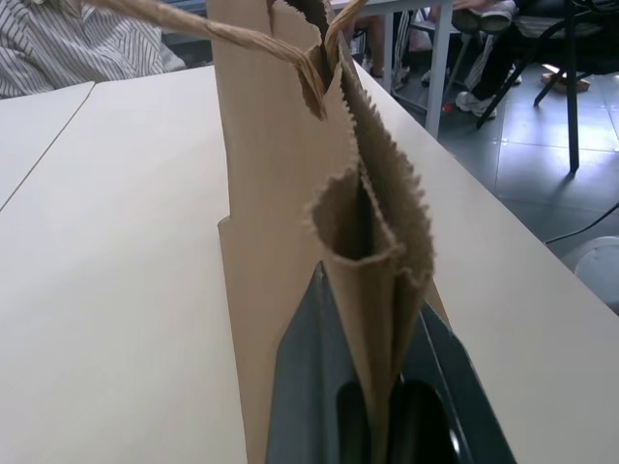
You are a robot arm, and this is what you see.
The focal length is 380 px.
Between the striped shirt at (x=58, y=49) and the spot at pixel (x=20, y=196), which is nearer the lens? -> The spot at pixel (x=20, y=196).
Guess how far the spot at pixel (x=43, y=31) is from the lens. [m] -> ~0.828 m.
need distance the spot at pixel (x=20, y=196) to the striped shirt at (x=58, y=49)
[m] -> ~0.694 m.
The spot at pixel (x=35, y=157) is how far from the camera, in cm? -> ~41.4 cm.
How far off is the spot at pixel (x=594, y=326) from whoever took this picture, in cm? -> ~19.7 cm.
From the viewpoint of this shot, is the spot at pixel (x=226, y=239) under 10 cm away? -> Nope.
